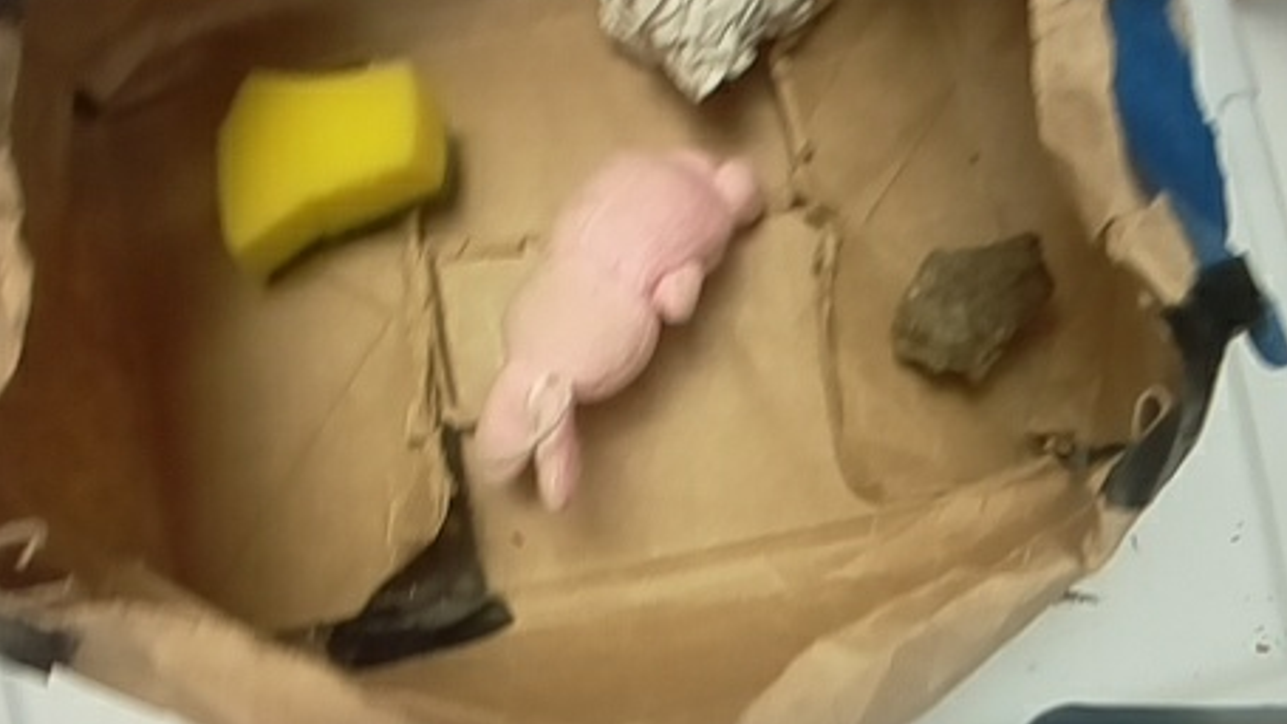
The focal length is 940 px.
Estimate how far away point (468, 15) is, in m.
0.263
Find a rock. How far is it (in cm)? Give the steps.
Position in the image: (974, 298)
Endpoints: (917, 364), (1023, 235)
Span in the image = √((1023 - 917)² + (364 - 235)²) = 167 px
True span ≈ 4.1 cm
Distance from the camera = focal length × true span / span in the image = 940 × 4.1 / 167 = 23.1 cm
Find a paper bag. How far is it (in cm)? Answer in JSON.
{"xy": [182, 482], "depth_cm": 25.8}
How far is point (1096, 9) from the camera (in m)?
0.154
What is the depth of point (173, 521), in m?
0.257
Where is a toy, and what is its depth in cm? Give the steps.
Position in the image: (640, 236)
Endpoints: (536, 268), (653, 346)
Span in the image = √((653 - 536)² + (346 - 268)²) = 141 px
True span ≈ 3.3 cm
Distance from the camera = focal length × true span / span in the image = 940 × 3.3 / 141 = 22.0 cm
